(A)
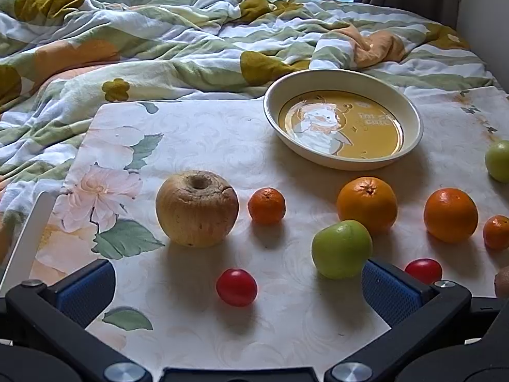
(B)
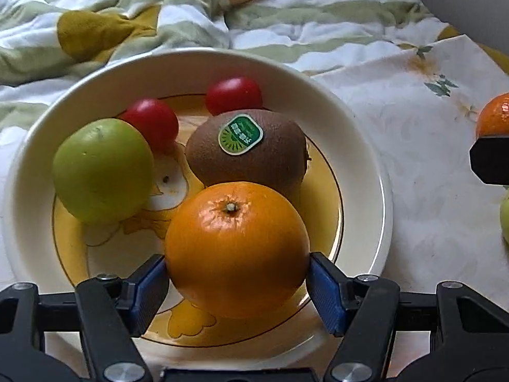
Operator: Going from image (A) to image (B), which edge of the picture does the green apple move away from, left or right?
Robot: right
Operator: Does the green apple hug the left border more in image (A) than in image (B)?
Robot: no
